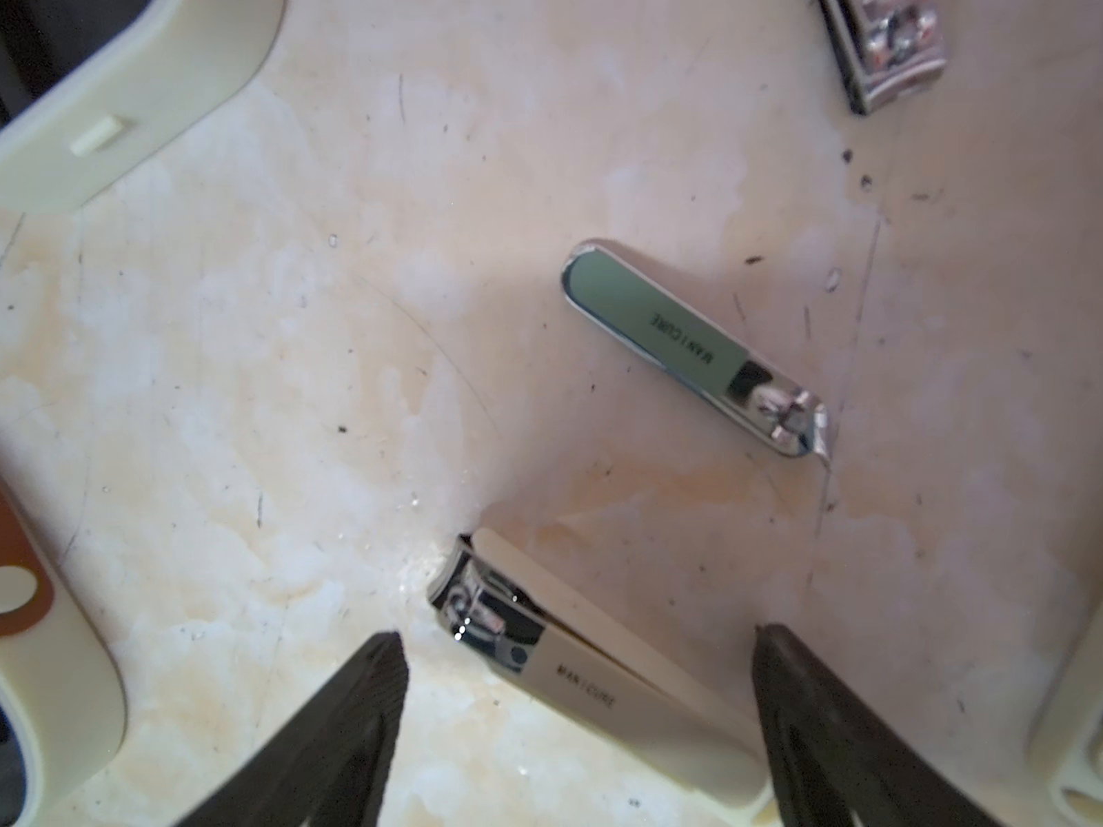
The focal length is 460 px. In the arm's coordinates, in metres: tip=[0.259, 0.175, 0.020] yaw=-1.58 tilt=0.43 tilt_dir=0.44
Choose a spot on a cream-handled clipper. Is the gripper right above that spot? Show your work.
Cream-handled clipper: pixel (595, 688)
Going straight down, the gripper lands at: (582, 641)
Gap right in the picture ≈ 0.003 m
Gap up in the picture ≈ -0.011 m
Picture right, in the arm's axes = (cos(yaw), sin(yaw)) = (cos(-1.58), sin(-1.58)) = (-0.009, -1.000)
Picture up, in the arm's axes = (-sin(yaw), cos(yaw)) = (1.000, -0.009)
Move = gap right × picture right + gap up × picture up = 0.003 × (-0.009, -1.000) + (-0.011) × (1.000, -0.009) = (-0.011, -0.003) m
Target = tip + move = (0.259, 0.175) + (-0.011, -0.003) = (0.248, 0.172) m
Distance to move = √((-0.011)² + (-0.003)²) = 0.011 m
Lined up (within 0.02 m)? 0.011 < 0.02, so yes
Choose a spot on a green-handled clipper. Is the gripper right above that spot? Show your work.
Green-handled clipper: pixel (687, 350)
Going straight down, the gripper lands at: (582, 641)
Gap right in the picture ≈ 0.021 m
Gap up in the picture ≈ 0.061 m
Picture right, in the arm's axes = (cos(yaw), sin(yaw)) = (cos(-1.58), sin(-1.58)) = (-0.009, -1.000)
Picture up, in the arm's axes = (-sin(yaw), cos(yaw)) = (1.000, -0.009)
Move = gap right × picture right + gap up × picture up = 0.021 × (-0.009, -1.000) + 0.061 × (1.000, -0.009) = (0.061, -0.022) m
Target = tip + move = (0.259, 0.175) + (0.061, -0.022) = (0.320, 0.153) m
Distance to move = √(0.061² + (-0.022)²) = 0.065 m
Lined up (within 0.02 m)? 0.065 ≥ 0.02, so no
